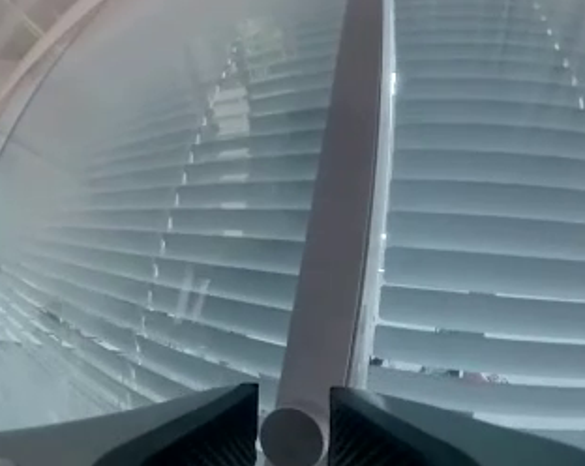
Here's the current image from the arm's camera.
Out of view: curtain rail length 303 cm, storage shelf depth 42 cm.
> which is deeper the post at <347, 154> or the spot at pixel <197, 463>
post at <347, 154>
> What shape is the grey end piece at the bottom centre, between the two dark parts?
It is round, like a disc.
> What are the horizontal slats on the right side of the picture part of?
They are part of a window blind.
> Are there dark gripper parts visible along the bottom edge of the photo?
Yes, there are.
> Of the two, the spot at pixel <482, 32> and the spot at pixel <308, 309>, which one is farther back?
spot at pixel <482, 32>
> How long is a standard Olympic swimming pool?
50 metres
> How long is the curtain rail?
The curtain rail is 303 cm long.
